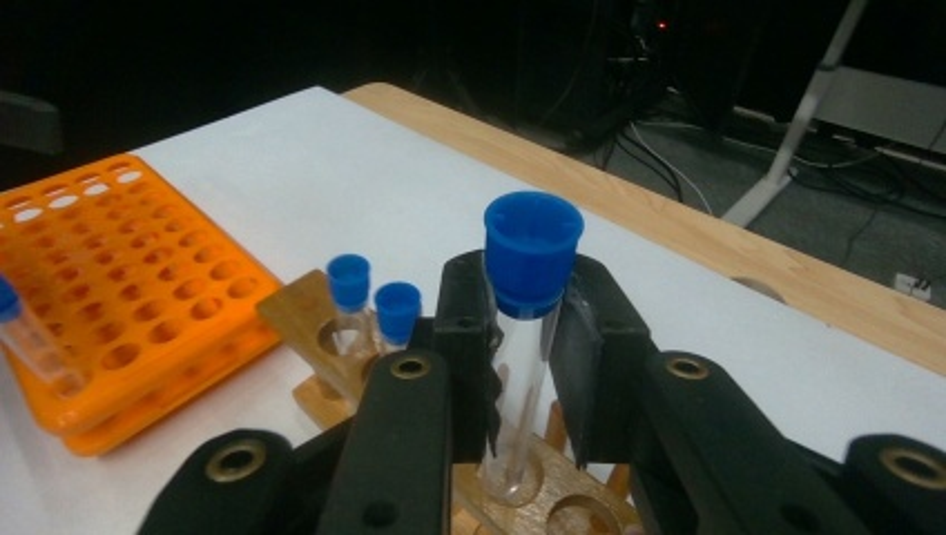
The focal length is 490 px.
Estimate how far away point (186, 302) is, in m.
0.273
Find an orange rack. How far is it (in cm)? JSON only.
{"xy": [139, 284], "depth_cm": 28.5}
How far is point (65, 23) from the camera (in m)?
0.824
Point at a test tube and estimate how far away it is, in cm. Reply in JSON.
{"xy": [27, 339], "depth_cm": 21.0}
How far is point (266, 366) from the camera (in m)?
0.299
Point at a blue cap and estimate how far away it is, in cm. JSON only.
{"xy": [534, 221], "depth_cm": 7.1}
